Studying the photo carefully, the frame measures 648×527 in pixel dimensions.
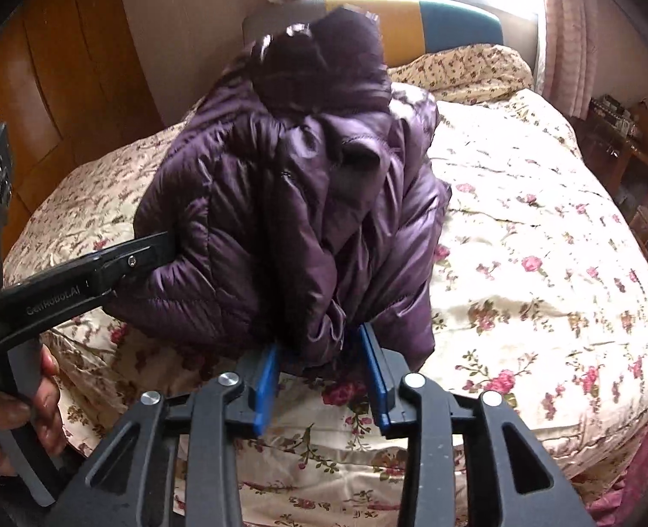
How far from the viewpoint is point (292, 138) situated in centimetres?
10.8

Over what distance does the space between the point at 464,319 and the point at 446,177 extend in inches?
7.11

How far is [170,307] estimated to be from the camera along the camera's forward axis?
0.123m

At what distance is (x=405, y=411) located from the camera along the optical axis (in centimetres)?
6.6

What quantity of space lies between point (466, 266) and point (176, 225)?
0.212 m

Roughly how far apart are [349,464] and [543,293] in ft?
0.640

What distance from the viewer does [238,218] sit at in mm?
125

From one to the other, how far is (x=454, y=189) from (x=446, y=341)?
0.177m

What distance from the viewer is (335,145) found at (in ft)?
0.358

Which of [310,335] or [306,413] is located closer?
[310,335]

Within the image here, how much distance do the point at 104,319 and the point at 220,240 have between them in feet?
0.645

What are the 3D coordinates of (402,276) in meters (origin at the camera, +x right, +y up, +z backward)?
(0.038, -0.006, -0.125)

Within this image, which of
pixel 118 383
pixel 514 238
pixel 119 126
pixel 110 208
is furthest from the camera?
pixel 119 126

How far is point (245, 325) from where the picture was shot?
0.412 ft

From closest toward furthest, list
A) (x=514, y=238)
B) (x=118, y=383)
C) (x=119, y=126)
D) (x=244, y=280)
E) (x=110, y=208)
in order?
(x=244, y=280) < (x=118, y=383) < (x=514, y=238) < (x=110, y=208) < (x=119, y=126)

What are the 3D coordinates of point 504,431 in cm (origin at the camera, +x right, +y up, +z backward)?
(5.4, -4.9, -5.3)

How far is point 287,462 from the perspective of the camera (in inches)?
4.83

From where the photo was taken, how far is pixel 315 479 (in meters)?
0.116

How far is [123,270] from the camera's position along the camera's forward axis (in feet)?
0.340

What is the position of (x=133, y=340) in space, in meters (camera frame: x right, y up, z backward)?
(-0.167, -0.067, -0.181)

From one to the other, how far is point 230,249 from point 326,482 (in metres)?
0.143

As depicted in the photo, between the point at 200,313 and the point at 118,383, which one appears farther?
the point at 118,383

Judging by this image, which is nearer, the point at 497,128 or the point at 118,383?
the point at 118,383
